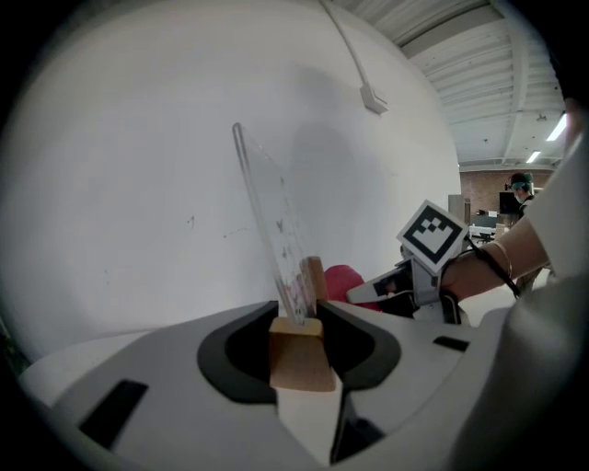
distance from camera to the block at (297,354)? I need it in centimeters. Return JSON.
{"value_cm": 8.5}
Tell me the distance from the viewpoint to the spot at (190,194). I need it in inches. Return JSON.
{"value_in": 7.8}
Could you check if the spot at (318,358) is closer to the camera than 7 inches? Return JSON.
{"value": true}
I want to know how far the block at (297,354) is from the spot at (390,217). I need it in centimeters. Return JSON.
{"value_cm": 47.4}
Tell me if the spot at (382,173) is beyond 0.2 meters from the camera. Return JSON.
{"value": true}
